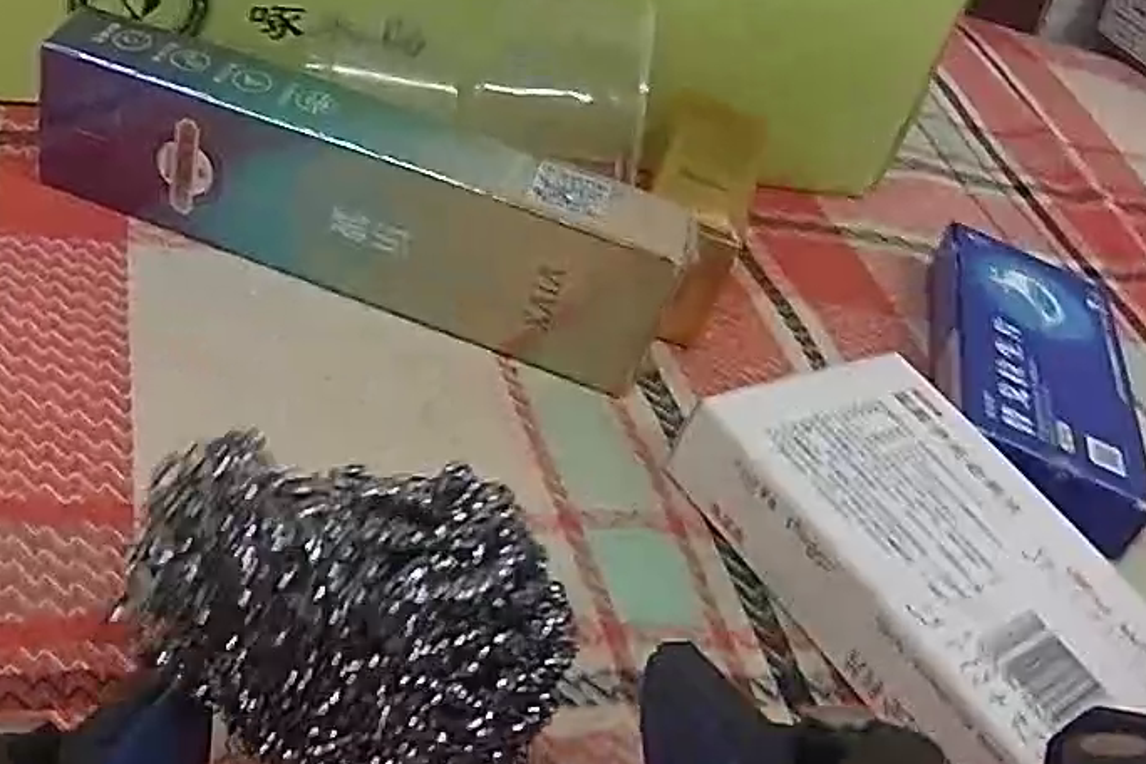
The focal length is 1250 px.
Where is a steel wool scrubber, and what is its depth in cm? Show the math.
Position in the image: (356, 632)
Endpoints: (131, 553), (562, 691)
Size in pixels = sqrt((562 - 131)^2 + (691 - 553)^2) = 453 px
Real size: about 5.5 cm
Depth = focal length * real size / size in pixels = 1250 * 5.5 / 453 = 15.2 cm
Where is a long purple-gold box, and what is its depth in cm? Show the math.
Position in the image: (347, 205)
Endpoints: (41, 81), (667, 306)
Size in pixels = sqrt((667 - 41)^2 + (306 - 81)^2) = 665 px
Real size: about 14.5 cm
Depth = focal length * real size / size in pixels = 1250 * 14.5 / 665 = 27.3 cm
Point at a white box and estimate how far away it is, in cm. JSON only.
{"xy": [934, 557], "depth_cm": 21.8}
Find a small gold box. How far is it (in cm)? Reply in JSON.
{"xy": [707, 205], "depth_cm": 27.6}
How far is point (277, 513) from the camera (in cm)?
14.9
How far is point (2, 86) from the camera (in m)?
0.297
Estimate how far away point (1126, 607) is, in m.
0.220
